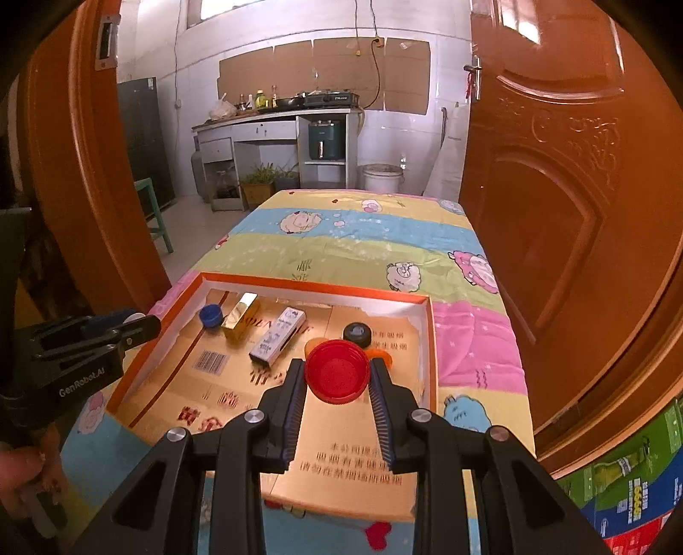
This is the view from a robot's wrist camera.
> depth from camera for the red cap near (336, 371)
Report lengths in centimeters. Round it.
The estimated depth of the red cap near (336, 371) from the camera is 11 centimeters.
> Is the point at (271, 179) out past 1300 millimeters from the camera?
yes
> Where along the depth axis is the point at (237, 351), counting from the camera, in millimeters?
Along the camera's viewing axis, the point at (237, 351) is 263 millimeters out.
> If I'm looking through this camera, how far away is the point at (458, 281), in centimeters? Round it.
From the viewpoint of this photo, the point at (458, 281) is 35 centimeters away.
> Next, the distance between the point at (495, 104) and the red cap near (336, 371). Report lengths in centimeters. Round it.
The real-world distance between the point at (495, 104) and the red cap near (336, 371) is approximately 91 centimeters.
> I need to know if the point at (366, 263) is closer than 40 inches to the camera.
yes
